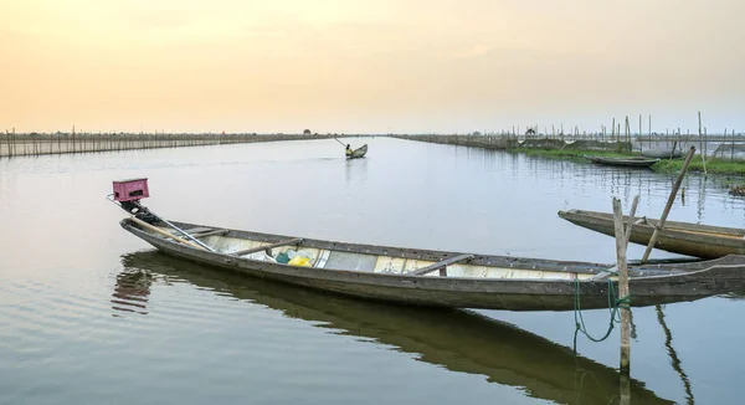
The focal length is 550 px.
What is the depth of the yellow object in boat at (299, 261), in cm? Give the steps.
Edge pixels: (288, 261), (311, 264)
Actual size ≈ 38.1 cm
Size in the image = √((311 − 288)² + (264 − 261)²) = 23 px
Depth = focal length × actual size / size in the image = 550 × 38.1 / 23 = 911.1 cm
